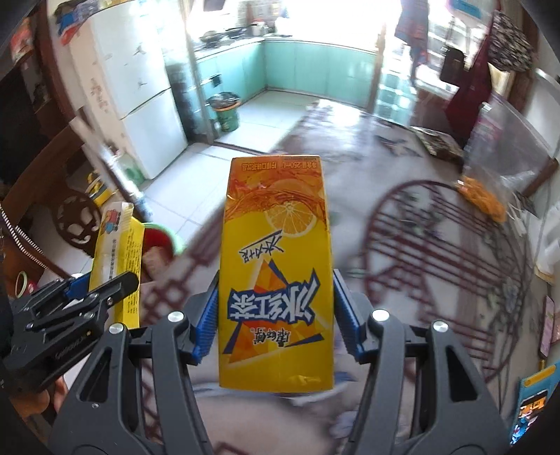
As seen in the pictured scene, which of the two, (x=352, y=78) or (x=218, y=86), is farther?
(x=352, y=78)

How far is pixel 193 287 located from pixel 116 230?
0.507ft

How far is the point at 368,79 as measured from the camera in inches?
73.98

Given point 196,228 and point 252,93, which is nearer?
point 196,228

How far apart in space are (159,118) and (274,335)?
176.0cm

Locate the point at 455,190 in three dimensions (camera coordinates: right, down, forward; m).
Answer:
(0.409, -0.068, 0.372)

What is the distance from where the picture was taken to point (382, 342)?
0.060 m

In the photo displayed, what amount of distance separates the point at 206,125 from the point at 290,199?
1.840 m

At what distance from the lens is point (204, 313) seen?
0.081 m

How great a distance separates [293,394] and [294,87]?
2903mm

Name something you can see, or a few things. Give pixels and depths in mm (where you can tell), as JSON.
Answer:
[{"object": "orange snack bag", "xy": [480, 196]}, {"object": "white fridge", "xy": [140, 88], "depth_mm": 1053}, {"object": "patterned cloth", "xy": [438, 245], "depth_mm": 296}, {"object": "yellow iced tea carton", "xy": [277, 273], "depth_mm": 101}, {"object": "green kitchen bin", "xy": [226, 112], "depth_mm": 1725}]

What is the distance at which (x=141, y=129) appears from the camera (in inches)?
48.86

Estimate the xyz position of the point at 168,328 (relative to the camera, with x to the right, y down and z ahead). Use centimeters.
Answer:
(-4.2, 4.1, 6.6)

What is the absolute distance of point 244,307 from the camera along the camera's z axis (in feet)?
0.310

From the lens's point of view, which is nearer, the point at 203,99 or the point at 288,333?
the point at 288,333

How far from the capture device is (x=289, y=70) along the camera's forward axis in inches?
86.70

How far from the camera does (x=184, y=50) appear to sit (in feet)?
3.598

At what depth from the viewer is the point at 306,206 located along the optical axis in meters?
0.114
